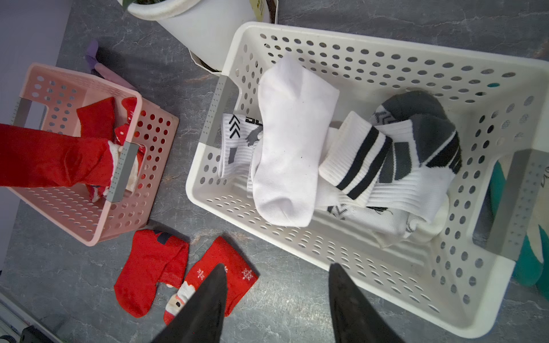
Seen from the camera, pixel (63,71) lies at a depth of 325 mm.
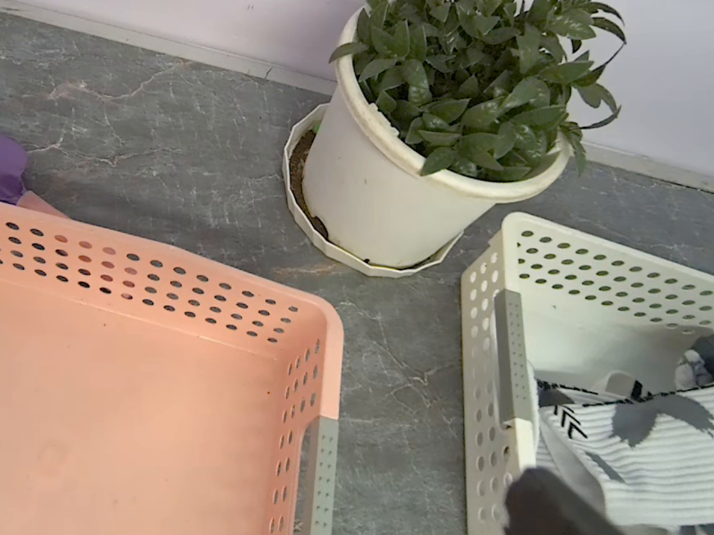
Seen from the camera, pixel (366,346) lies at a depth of 446 mm.
